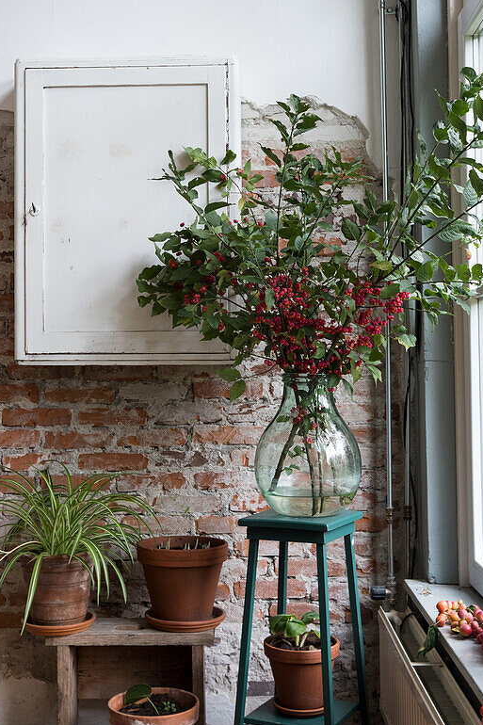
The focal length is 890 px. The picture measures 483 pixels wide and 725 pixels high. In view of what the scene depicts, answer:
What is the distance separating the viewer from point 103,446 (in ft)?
10.3

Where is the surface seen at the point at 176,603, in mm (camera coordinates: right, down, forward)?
(-203, 748, 2822)

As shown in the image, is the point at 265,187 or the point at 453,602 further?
the point at 265,187

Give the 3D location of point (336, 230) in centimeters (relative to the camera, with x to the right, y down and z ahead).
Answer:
(33, -46, 308)

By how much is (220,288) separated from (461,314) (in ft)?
2.57

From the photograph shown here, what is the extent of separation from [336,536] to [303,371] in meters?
0.49

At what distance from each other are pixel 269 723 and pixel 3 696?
105 cm

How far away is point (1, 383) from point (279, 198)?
117 cm

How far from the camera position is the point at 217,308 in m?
2.64

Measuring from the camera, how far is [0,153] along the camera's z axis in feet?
10.3

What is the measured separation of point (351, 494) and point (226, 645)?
86 centimetres

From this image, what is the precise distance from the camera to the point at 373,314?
2676 mm

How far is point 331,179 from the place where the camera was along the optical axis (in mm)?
2741

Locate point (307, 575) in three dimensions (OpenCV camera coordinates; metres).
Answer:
(0.23, 0.73, 3.12)

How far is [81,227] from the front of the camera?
113 inches

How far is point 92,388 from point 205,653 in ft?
3.26

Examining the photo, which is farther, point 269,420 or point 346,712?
point 269,420

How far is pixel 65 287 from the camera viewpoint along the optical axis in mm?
2865

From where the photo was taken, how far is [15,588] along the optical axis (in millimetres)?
3122

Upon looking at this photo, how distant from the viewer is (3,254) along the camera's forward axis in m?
3.14
